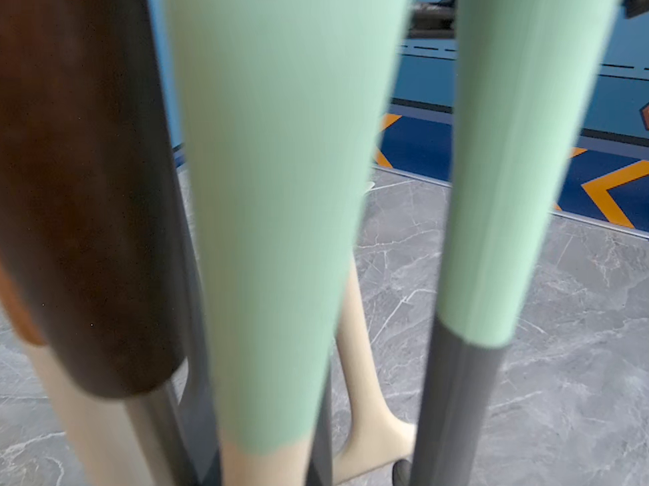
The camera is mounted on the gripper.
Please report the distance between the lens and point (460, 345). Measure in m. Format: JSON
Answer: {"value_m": 0.071}
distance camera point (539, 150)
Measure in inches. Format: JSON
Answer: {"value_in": 2.1}
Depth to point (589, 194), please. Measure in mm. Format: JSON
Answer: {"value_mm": 643}
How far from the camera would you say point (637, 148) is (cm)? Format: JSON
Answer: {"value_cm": 59.4}
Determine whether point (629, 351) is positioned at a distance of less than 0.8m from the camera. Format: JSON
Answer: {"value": true}
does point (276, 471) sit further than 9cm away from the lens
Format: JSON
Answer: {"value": false}
